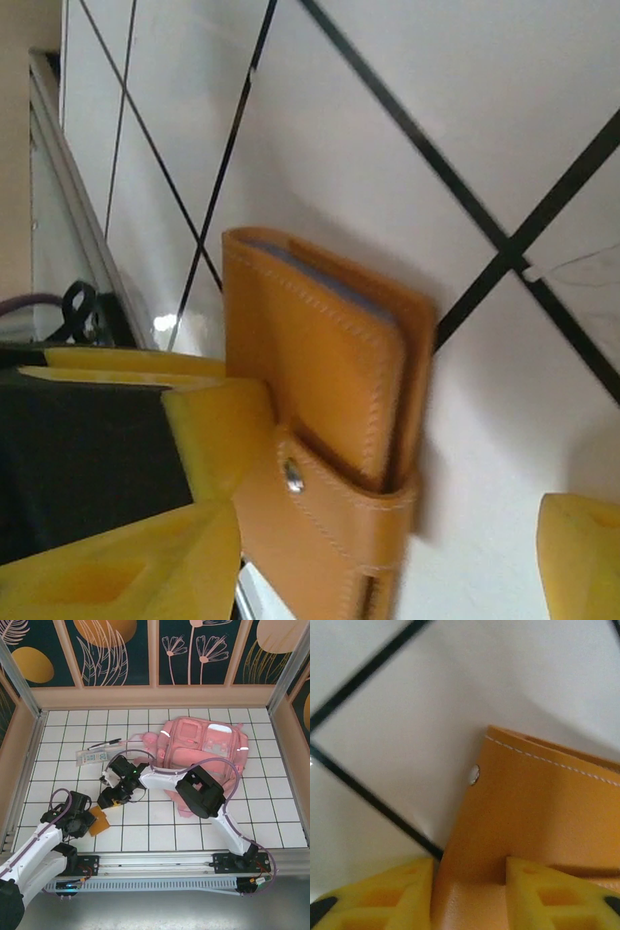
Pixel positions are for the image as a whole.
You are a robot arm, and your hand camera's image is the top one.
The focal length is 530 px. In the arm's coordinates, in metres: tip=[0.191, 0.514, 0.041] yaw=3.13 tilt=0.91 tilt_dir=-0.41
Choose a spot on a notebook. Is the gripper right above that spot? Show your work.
Notebook: pixel (334, 404)
Going straight down, the gripper lands at: (484, 479)
Offset right in the image ≈ -0.031 m
Offset up in the image ≈ 0.013 m
Image right, in the arm's axes = (cos(yaw), sin(yaw)) = (cos(3.13), sin(3.13)) = (-1.000, 0.012)
Image up, in the arm's axes = (-sin(yaw), cos(yaw)) = (-0.012, -1.000)
Move = offset right * image right + offset up * image up = -0.031 * (-1.000, 0.012) + 0.013 * (-0.012, -1.000) = (0.031, -0.013) m
New position = tip + move = (0.191, 0.514) + (0.031, -0.013) = (0.222, 0.501) m
Length of the move = sqrt(0.031^2 + (-0.013)^2) = 0.034 m
Lined up (within 0.02 m)? 0.034 >= 0.02, so no
